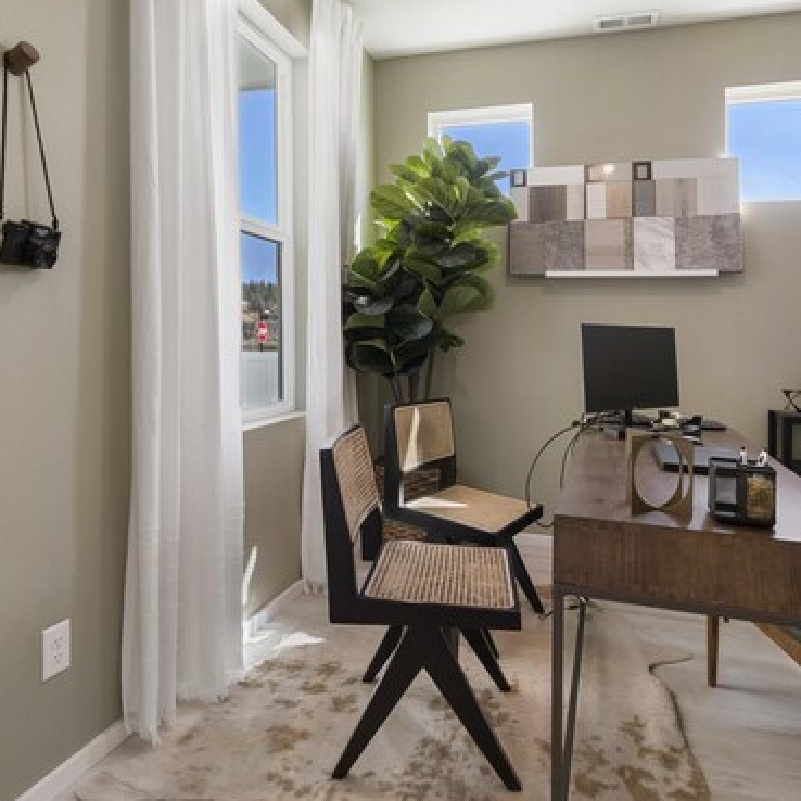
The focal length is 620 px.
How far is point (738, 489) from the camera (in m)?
1.259
